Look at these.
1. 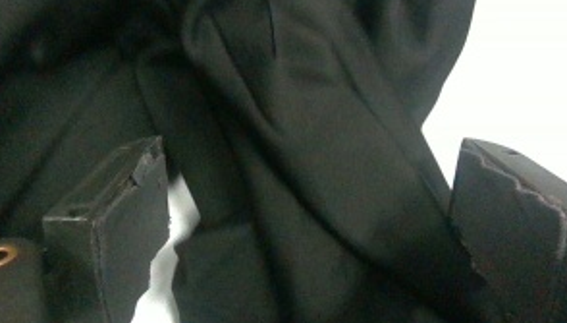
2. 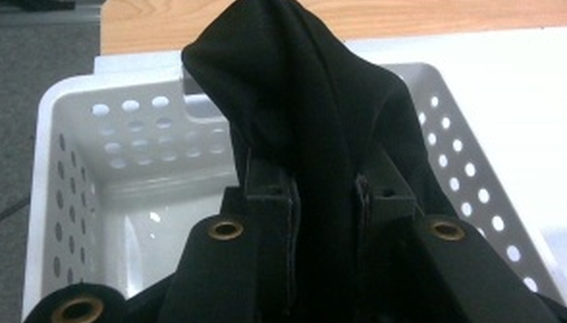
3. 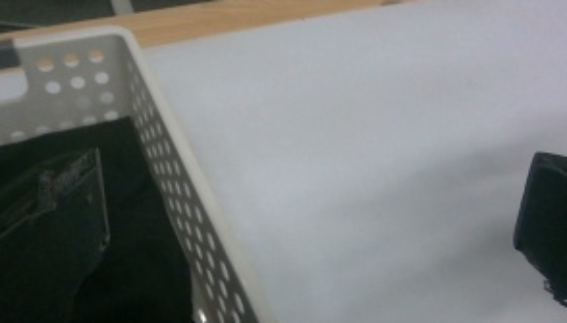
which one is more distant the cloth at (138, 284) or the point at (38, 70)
The point at (38, 70).
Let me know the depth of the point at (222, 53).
38.9 cm.
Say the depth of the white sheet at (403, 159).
32.5 cm.
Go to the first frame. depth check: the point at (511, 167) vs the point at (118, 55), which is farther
The point at (118, 55).
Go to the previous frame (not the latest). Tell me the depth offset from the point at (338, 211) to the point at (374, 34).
30.7 cm.
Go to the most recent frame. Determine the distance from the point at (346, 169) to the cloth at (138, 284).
16.7 cm.
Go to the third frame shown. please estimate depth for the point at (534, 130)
36.5 cm.
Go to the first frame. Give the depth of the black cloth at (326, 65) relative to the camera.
10.4 cm.
